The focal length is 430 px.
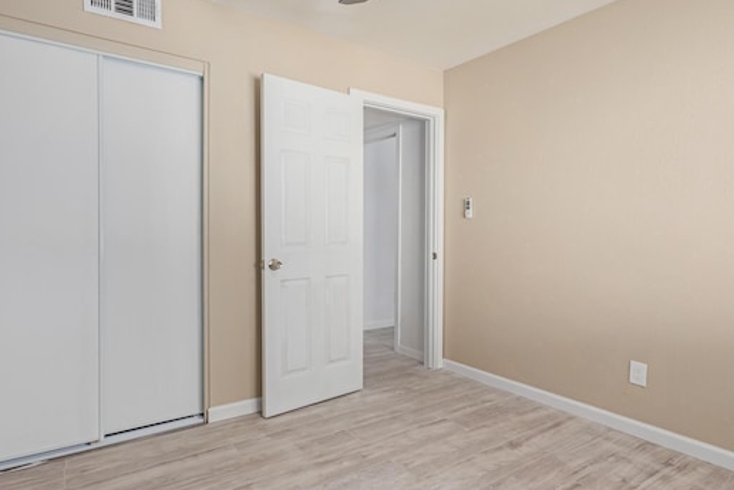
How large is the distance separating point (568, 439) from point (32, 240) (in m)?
2.97

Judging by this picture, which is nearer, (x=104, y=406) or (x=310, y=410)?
(x=104, y=406)

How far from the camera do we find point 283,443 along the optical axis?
2324 millimetres

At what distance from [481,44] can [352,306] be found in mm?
2100

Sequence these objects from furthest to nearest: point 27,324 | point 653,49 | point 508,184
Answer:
point 508,184 > point 653,49 > point 27,324

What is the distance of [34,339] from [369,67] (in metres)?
2.67

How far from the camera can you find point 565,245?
2.85m

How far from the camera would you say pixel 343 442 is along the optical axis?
7.72 ft

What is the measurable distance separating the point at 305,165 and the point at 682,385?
244 centimetres

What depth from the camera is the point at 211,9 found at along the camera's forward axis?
249cm

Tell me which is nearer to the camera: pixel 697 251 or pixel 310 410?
pixel 697 251

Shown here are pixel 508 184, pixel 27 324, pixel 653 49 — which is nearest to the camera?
pixel 27 324

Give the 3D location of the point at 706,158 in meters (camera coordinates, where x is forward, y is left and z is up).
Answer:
(2.24, -1.70, 0.43)

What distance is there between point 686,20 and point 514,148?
1.13 m

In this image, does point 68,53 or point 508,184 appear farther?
point 508,184

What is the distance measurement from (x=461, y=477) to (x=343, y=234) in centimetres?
162

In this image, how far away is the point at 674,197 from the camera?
235 centimetres

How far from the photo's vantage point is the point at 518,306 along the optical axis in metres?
3.12

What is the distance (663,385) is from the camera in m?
2.40

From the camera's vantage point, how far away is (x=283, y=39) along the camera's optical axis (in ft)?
9.12

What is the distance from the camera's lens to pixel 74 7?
6.81ft

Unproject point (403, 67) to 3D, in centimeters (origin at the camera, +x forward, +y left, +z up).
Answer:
(339, -28, 139)

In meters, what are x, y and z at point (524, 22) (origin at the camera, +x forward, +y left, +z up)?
(2.80, -1.00, 1.42)
